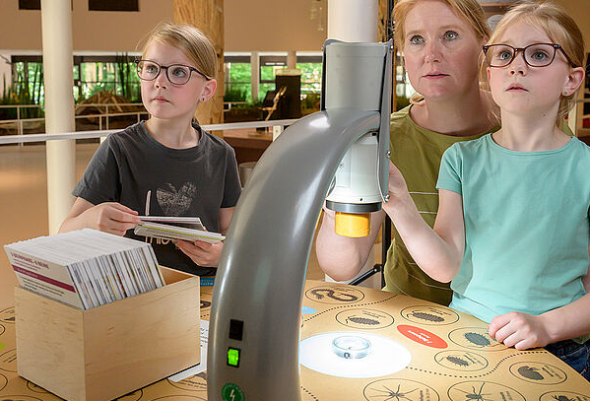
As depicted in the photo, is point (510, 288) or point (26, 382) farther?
point (510, 288)

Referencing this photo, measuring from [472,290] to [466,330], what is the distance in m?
0.15

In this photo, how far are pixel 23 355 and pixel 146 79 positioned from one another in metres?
0.91

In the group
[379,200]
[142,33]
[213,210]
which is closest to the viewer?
[379,200]

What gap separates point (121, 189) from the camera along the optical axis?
187 cm

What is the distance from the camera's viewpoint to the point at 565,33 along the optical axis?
1.39m

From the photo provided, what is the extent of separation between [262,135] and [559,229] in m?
5.13

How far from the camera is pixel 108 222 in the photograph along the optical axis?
4.96 feet

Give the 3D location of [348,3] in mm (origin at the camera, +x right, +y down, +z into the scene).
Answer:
(188, -698, 2591)

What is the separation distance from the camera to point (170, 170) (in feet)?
6.20

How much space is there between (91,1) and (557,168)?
12.2m

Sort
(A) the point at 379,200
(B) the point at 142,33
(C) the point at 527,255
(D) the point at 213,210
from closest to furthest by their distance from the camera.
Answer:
(A) the point at 379,200 < (C) the point at 527,255 < (D) the point at 213,210 < (B) the point at 142,33

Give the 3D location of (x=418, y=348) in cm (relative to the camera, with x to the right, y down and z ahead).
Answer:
(20, 24, 122)

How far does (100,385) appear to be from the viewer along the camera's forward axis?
38.9 inches

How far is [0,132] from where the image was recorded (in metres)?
11.8

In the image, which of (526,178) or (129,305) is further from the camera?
(526,178)

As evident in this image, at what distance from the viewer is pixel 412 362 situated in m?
1.16

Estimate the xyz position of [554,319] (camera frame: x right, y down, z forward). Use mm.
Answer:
(443, 204, 1269)

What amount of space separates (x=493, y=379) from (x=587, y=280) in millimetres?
458

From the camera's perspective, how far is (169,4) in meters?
12.9

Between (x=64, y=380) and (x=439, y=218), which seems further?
(x=439, y=218)

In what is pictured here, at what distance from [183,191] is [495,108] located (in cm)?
80

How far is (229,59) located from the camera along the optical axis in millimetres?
14269
